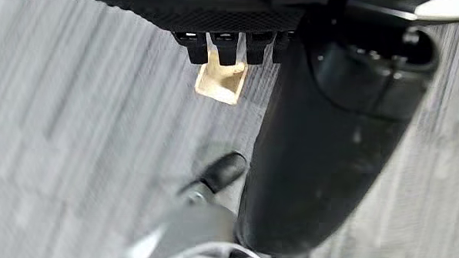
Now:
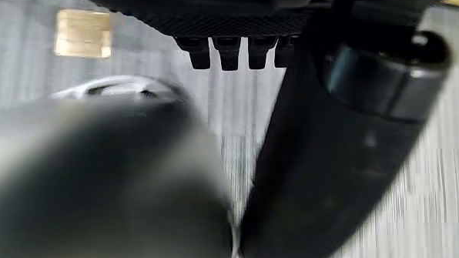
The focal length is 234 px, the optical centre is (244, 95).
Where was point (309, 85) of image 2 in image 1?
on the gripper
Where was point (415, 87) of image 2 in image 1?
on the gripper
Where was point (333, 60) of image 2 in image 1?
on the gripper
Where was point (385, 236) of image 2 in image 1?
out of view
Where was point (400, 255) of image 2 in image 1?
out of view
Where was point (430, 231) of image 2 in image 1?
out of view
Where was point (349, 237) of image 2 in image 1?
on the gripper
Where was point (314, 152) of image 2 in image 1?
on the gripper
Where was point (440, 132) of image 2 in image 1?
out of view
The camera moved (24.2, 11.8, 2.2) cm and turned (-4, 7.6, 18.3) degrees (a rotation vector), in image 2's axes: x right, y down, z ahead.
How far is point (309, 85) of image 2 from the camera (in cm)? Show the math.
In image 1: it moves with the camera, so can't triangulate
Depth by eye ≈ 5.1 cm
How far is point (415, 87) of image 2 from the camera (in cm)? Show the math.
In image 1: it moves with the camera, so can't triangulate
Depth by eye ≈ 4.3 cm
